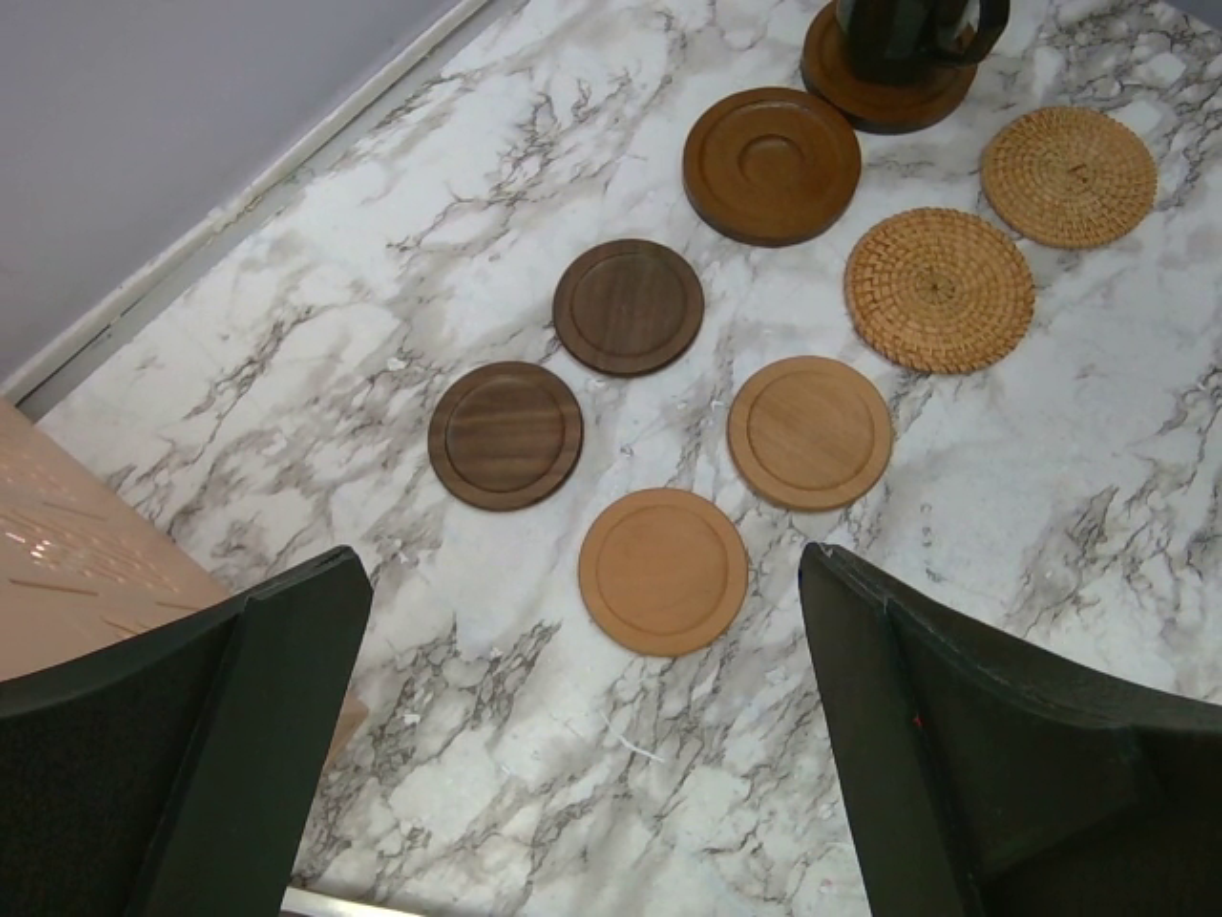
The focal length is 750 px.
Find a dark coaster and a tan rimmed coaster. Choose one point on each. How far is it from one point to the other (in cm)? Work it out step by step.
Dark coaster: pixel (631, 300), depth: about 44.6 cm
Tan rimmed coaster: pixel (940, 291), depth: about 43.2 cm
Difference in the image plane: about 17.9 cm
Depth difference = 44.6 - 43.2 = 1.4 cm
Distance = sqrt(difference in the image plane^2 + depth difference^2) = sqrt(17.9^2 + 1.4^2) = 18.0 cm
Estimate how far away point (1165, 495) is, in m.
0.395
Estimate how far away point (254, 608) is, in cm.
10.6
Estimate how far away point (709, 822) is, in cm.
37.0
